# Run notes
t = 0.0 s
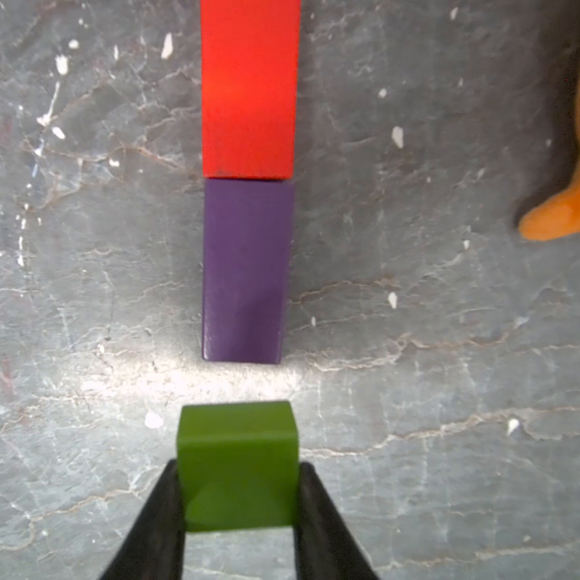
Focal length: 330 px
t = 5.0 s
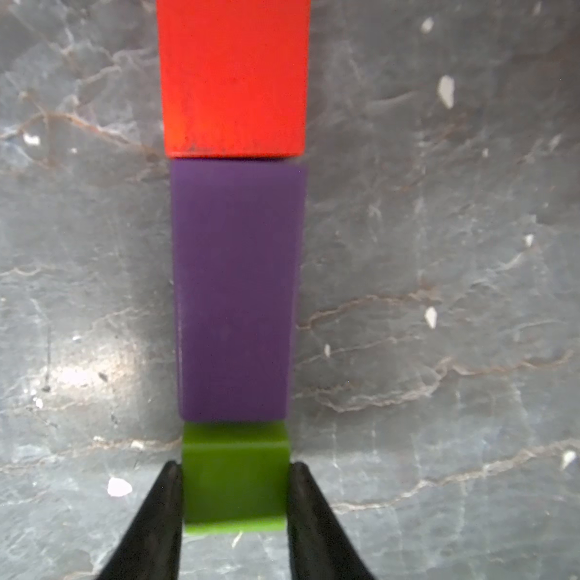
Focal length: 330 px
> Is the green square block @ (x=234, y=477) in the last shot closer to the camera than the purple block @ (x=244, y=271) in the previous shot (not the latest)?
yes
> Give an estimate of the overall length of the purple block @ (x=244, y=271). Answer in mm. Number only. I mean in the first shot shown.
60
